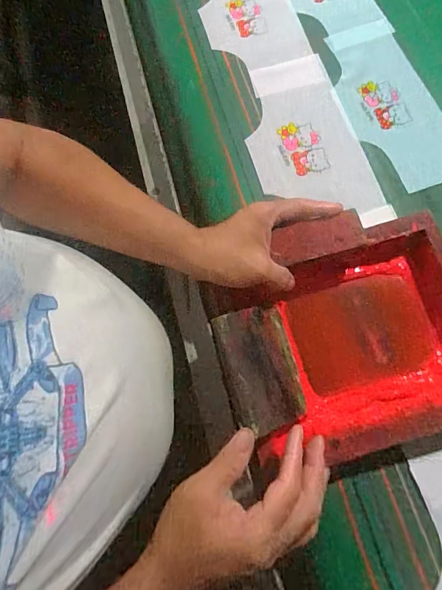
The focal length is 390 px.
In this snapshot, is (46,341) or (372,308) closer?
(46,341)

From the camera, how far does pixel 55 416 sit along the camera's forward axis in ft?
1.01

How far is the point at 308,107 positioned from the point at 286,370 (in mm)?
356

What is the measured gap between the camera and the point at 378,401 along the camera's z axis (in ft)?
1.55

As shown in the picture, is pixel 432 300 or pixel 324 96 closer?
pixel 432 300

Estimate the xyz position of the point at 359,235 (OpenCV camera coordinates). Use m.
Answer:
(0.154, -0.071, 0.429)

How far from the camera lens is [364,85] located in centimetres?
52.0

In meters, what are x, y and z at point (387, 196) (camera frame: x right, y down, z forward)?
(0.226, -0.137, 0.507)

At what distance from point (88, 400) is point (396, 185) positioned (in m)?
0.44

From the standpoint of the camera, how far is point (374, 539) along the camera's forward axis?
1.554 feet

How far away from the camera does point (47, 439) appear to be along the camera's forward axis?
300mm

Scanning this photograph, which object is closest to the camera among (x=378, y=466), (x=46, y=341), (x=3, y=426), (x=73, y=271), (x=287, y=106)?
(x=3, y=426)

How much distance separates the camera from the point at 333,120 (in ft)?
1.68

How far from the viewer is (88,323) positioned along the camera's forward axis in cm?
34.9

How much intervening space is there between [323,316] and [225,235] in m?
0.17

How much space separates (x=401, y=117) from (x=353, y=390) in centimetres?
37.2

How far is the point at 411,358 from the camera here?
47.3cm

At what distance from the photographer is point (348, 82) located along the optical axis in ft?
1.70

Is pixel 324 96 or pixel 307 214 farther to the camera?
pixel 324 96

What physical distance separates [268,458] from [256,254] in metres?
0.20

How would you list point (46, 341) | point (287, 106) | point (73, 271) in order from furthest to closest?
point (287, 106) → point (73, 271) → point (46, 341)

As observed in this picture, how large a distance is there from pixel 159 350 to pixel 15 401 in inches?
6.84

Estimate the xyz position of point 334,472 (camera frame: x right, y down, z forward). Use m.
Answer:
(0.121, 0.171, 0.480)
